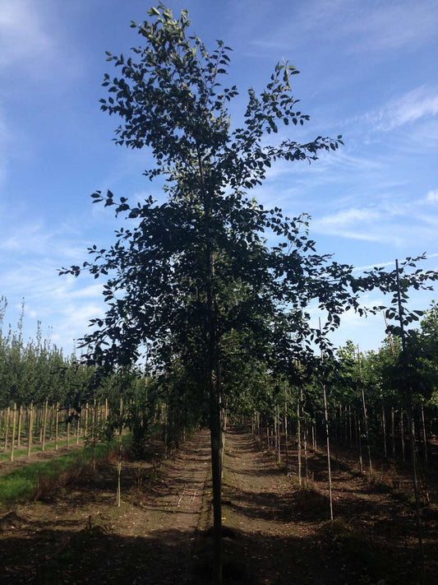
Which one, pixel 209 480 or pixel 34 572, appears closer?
pixel 34 572

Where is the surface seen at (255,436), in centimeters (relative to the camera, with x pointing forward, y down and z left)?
(4347, 1516, -390)

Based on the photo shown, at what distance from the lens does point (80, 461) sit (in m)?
21.2

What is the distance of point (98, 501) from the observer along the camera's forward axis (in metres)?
15.1

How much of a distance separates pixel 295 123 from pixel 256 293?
2.97 metres

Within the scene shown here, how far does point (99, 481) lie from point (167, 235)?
625 inches

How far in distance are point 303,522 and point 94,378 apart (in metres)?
9.81

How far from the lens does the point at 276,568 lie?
913 cm

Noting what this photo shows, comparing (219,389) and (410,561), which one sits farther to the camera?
(410,561)

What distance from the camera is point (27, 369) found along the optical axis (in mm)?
36156

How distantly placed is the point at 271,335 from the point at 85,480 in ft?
49.7

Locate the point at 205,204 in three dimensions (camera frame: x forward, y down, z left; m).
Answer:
(7.52, -1.60, 0.25)

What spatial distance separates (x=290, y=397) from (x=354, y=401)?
1014 centimetres

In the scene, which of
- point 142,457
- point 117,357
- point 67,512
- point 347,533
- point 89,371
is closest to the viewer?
point 117,357

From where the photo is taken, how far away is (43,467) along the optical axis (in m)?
19.9

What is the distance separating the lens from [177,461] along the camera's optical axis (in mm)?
26250

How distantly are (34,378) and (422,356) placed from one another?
1417 inches

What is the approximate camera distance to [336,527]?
36.8ft

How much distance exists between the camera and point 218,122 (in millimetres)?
8008

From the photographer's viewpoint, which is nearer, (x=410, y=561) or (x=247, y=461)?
(x=410, y=561)

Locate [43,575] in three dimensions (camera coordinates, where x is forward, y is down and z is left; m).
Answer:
(7.80, 5.35, 3.31)

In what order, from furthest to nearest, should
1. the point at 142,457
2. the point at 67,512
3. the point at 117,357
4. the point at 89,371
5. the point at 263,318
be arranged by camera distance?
the point at 89,371 → the point at 142,457 → the point at 67,512 → the point at 263,318 → the point at 117,357

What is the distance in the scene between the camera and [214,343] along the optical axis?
7.22m
